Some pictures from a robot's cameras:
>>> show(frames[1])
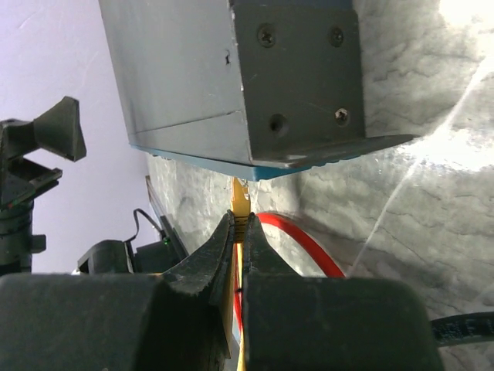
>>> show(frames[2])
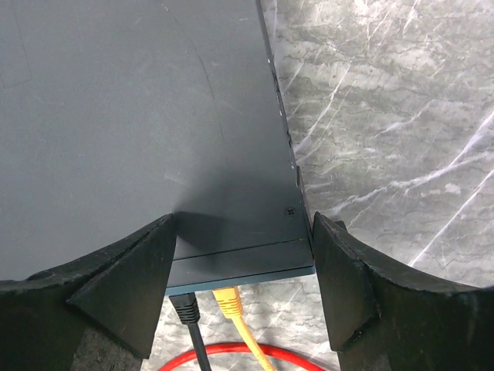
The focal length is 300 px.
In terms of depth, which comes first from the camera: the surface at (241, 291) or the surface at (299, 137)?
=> the surface at (299, 137)
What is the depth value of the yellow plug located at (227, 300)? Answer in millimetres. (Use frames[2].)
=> 176 mm
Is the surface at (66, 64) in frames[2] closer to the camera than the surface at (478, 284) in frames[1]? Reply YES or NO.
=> NO
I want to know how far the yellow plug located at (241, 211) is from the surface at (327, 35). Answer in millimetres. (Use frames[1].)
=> 81 mm
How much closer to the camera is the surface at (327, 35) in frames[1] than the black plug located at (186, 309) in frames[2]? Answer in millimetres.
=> 89 mm
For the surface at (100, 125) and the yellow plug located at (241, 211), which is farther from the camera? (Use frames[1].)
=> the surface at (100, 125)
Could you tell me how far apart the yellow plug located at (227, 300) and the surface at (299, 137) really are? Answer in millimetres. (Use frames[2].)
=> 103 mm
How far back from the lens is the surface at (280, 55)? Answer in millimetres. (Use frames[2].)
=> 164 mm
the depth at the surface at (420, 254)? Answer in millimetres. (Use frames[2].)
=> 184 mm
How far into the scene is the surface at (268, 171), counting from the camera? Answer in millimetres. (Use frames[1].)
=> 89 mm
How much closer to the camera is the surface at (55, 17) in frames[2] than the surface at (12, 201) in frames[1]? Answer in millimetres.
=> 154 mm
